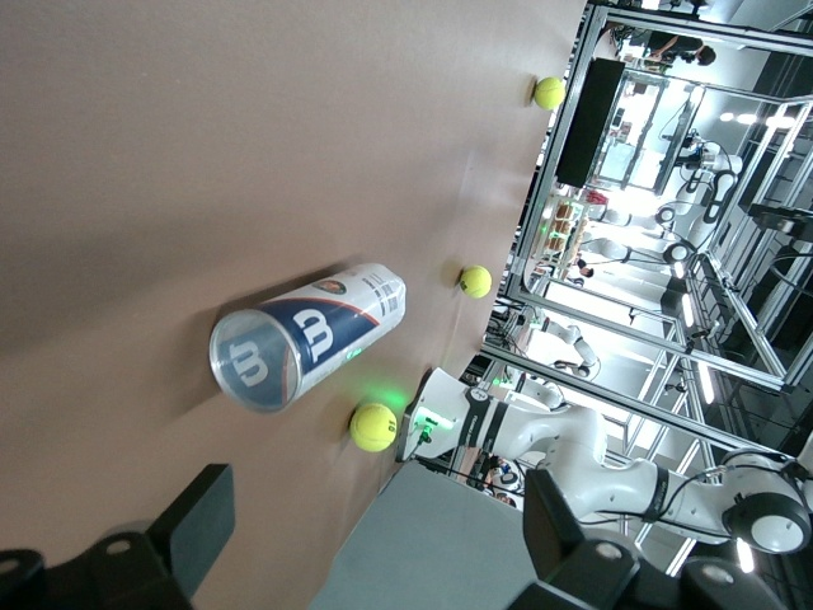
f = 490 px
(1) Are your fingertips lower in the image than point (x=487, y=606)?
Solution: No.
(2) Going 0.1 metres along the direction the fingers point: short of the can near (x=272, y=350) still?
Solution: yes
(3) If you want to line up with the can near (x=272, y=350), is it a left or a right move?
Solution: I'd say left.
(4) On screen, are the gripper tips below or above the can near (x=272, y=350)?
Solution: In the 2D image, the gripper tips are below the can near (x=272, y=350).
